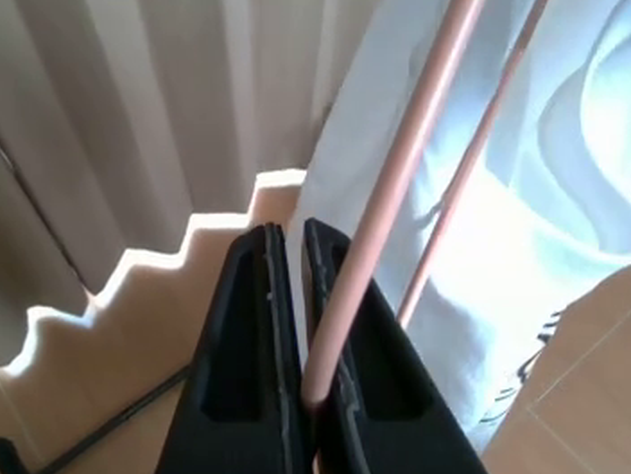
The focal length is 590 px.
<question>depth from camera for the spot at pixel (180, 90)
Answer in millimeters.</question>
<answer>989 mm</answer>
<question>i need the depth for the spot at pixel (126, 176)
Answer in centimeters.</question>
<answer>105 cm</answer>
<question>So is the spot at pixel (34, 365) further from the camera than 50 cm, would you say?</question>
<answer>yes</answer>
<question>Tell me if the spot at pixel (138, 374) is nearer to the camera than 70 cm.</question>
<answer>no</answer>
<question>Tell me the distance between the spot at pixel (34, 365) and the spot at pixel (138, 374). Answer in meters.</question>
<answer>0.23 m</answer>
